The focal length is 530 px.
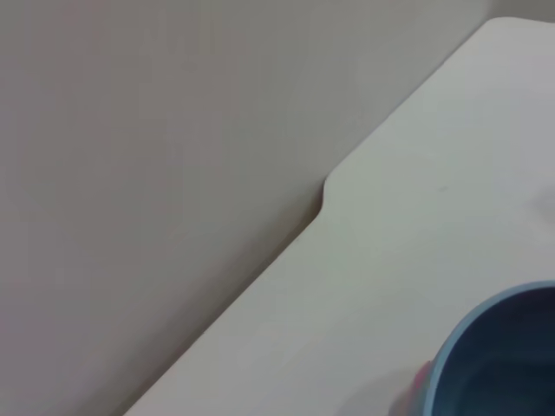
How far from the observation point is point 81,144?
0.913 feet

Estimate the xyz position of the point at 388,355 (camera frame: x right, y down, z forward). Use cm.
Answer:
(7.6, 9.4, 34.4)

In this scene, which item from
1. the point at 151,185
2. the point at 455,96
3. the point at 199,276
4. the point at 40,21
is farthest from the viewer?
the point at 455,96

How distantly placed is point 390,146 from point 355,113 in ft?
0.164

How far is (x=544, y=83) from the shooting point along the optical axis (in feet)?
1.798

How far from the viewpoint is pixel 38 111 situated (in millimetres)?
254

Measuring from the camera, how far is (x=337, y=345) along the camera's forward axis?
13.99 inches

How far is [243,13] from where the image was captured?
1.090 feet

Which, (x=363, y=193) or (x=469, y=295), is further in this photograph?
(x=363, y=193)

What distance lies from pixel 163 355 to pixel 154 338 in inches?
0.85

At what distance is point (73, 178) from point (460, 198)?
30.7 centimetres

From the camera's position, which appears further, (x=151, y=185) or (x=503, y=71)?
(x=503, y=71)

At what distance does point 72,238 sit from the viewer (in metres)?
0.296

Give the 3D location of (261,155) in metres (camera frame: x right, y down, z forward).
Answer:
(-0.008, -0.042, 0.401)

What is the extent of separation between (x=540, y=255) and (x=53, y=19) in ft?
1.140

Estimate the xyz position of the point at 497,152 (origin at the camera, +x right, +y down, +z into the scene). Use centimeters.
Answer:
(20.2, -5.2, 47.8)

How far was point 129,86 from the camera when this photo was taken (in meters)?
0.287

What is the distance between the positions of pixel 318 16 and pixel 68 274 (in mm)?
251

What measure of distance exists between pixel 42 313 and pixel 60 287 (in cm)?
1.7

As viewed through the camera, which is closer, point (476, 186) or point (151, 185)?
point (151, 185)

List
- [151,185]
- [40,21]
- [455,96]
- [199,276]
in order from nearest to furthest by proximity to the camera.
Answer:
[40,21] < [151,185] < [199,276] < [455,96]

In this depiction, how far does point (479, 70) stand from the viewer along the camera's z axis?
0.585m

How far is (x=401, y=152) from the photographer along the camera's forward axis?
498 millimetres
